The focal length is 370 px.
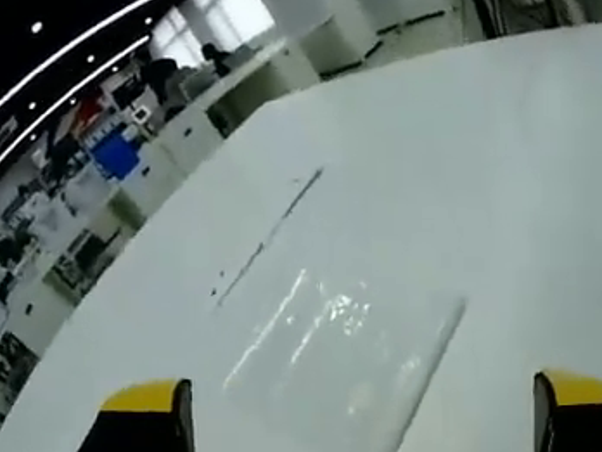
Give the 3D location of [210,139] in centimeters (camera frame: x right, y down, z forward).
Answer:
(-65.8, -60.4, 251.8)

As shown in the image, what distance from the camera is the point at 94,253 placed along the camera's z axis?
12.617ft

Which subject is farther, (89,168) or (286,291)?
(89,168)

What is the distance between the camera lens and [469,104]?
506mm

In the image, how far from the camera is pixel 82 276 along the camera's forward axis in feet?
11.979

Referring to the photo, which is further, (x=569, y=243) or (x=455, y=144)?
(x=455, y=144)

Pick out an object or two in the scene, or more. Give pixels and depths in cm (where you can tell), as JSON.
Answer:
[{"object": "white table", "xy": [535, 194], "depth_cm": 31.0}, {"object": "clear resealable bag", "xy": [346, 350]}]

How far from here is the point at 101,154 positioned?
2.162 meters

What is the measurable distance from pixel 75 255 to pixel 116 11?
3.571 m

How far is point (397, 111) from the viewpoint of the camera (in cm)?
62.6

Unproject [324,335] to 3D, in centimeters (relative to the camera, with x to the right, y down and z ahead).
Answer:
(2.1, 10.5, 34.4)

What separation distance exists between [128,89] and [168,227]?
4623 mm

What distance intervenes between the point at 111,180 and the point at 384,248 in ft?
7.911

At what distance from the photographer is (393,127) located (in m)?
0.584

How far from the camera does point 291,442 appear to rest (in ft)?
0.895

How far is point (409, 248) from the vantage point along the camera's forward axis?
36.4 cm

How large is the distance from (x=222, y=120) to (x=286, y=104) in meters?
2.942

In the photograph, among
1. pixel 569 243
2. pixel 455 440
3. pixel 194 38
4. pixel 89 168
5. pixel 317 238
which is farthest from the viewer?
pixel 194 38
